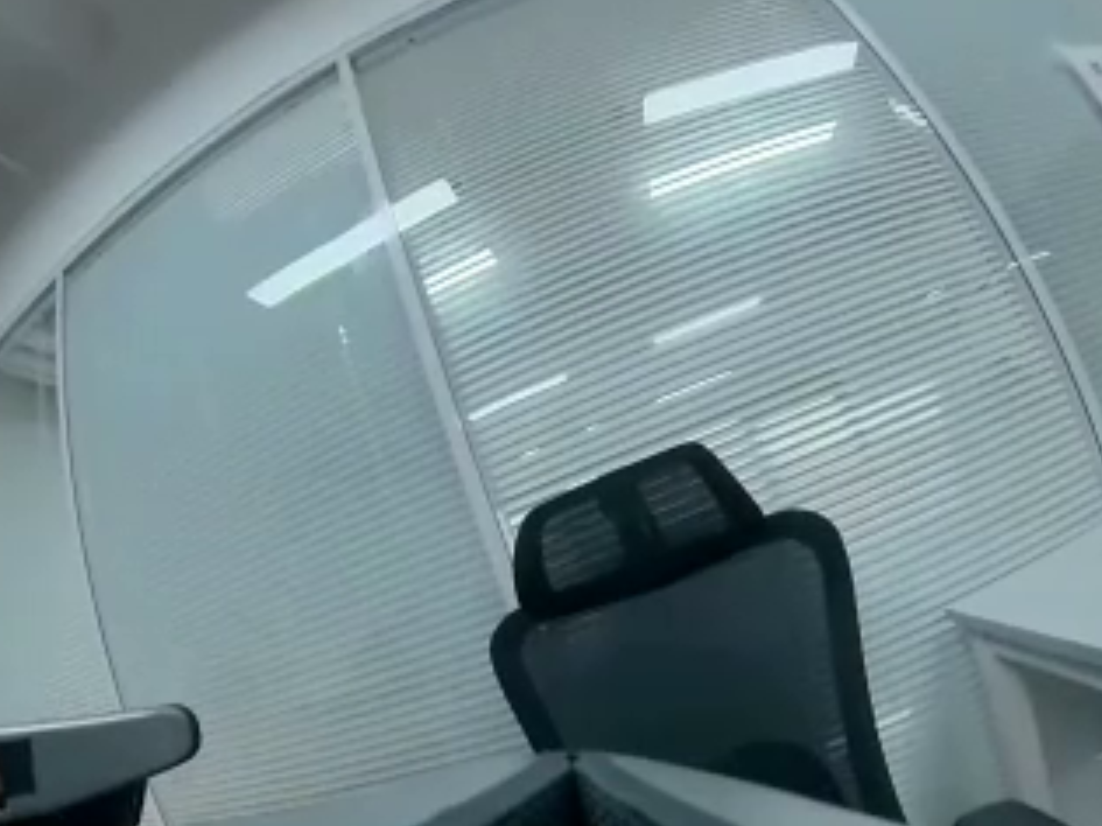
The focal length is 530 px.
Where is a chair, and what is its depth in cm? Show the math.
Position in the image: (701, 635)
Edge pixels: (514, 578), (861, 644)
Size in the image = √((861 − 514)² + (644 − 578)²) = 353 px
Physical size ≈ 47.7 cm
Depth = focal length × physical size ÷ size in the image = 530 × 47.7 ÷ 353 = 71.6 cm
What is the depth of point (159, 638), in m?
1.022
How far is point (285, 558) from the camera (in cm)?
96.9
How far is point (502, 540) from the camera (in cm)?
88.8
